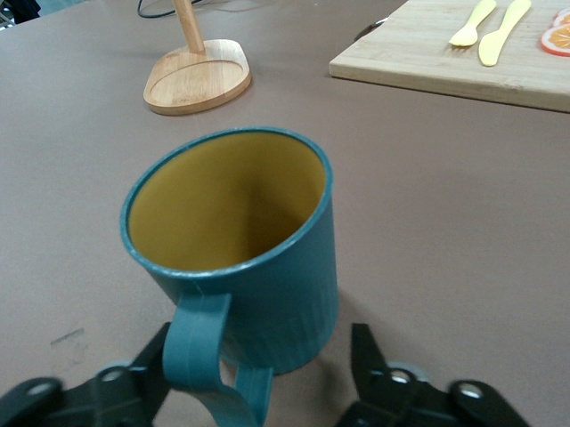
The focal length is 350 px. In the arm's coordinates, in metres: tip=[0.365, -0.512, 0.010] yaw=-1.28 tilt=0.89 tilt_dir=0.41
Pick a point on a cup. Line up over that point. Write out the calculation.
Cup: pixel (226, 221)
Spot straight below the gripper: (274, 365)
Offset right in the picture ≈ -0.017 m
Offset up in the picture ≈ 0.057 m
Picture right, in the arm's axes = (cos(yaw), sin(yaw)) = (cos(-1.28), sin(-1.28)) = (0.287, -0.958)
Picture up, in the arm's axes = (-sin(yaw), cos(yaw)) = (0.958, 0.287)
Move = offset right * picture right + offset up * picture up = -0.017 * (0.287, -0.958) + 0.057 * (0.958, 0.287) = (0.050, 0.033) m
New position = tip + move = (0.365, -0.512) + (0.050, 0.033) = (0.415, -0.479) m
Length of the move = sqrt(0.050^2 + 0.033^2) = 0.060 m
Lined up already (within 0.02 m)? 0.060 >= 0.02, so no
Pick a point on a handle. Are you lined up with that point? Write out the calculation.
Handle: pixel (191, 356)
Spot straight below the gripper: (274, 365)
Offset right in the picture ≈ -0.009 m
Offset up in the picture ≈ -0.030 m (as if seen from straight overhead; perspective puts the point's pixel above the landing spot)
Picture right, in the arm's axes = (cos(yaw), sin(yaw)) = (cos(-1.28), sin(-1.28)) = (0.287, -0.958)
Picture up, in the arm's axes = (-sin(yaw), cos(yaw)) = (0.958, 0.287)
Move = offset right * picture right + offset up * picture up = -0.009 * (0.287, -0.958) + (-0.030) * (0.958, 0.287) = (-0.031, 0.000) m
New position = tip + move = (0.365, -0.512) + (-0.031, 0.000) = (0.334, -0.512) m
Length of the move = sqrt((-0.031)^2 + 0.000^2) = 0.031 m
Lined up (within 0.02 m)? 0.031 >= 0.02, so no
